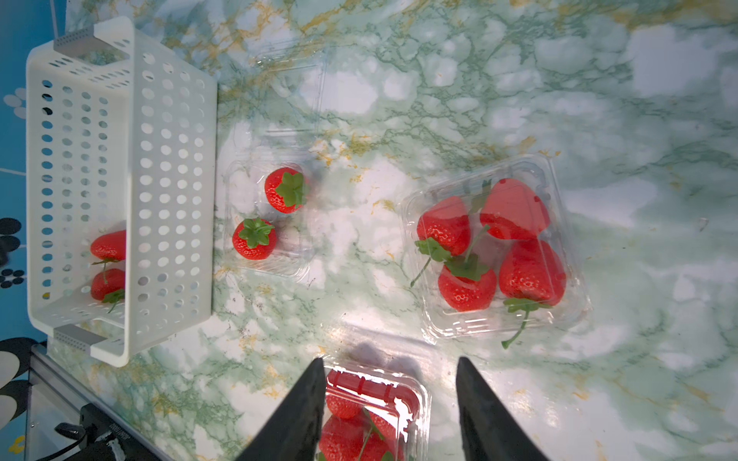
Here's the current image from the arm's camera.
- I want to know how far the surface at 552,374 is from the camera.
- 18.7 cm
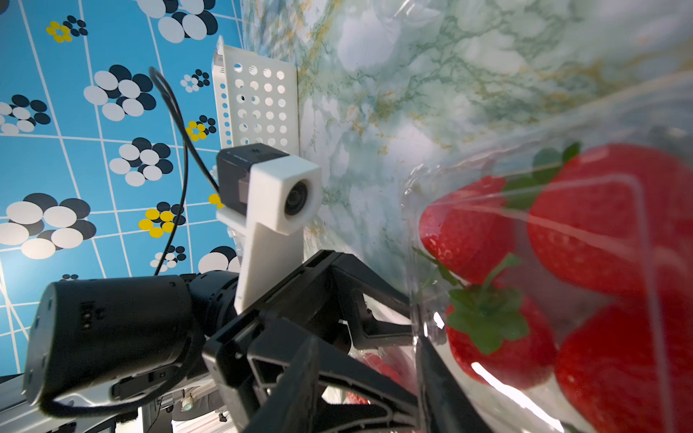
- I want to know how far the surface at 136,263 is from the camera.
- 63.6 cm
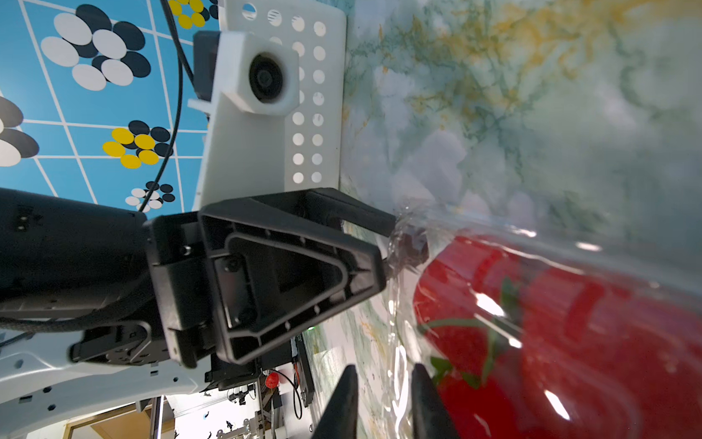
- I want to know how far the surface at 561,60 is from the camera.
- 7.9 cm
